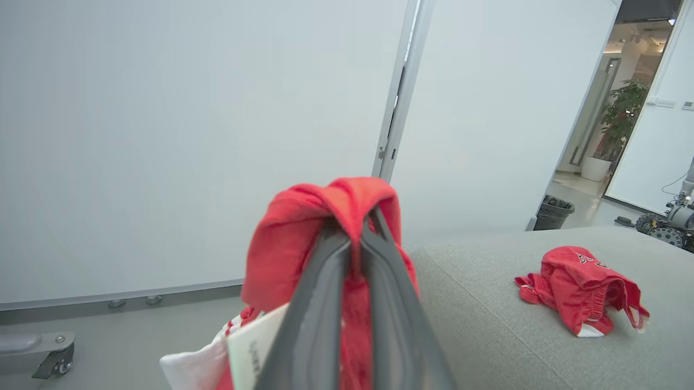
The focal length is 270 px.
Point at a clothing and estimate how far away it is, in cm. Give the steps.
Position in the image: (577, 286)
Edge pixels: (566, 324), (606, 266)
Apparent span = √((606 - 566)² + (324 - 266)²) = 70 px
Real span ≈ 11.0 cm
Depth = focal length × real span / apparent span = 270 × 11.0 / 70 = 42.4 cm
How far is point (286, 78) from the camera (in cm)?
62.2
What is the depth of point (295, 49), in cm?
60.6
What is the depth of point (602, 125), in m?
3.363
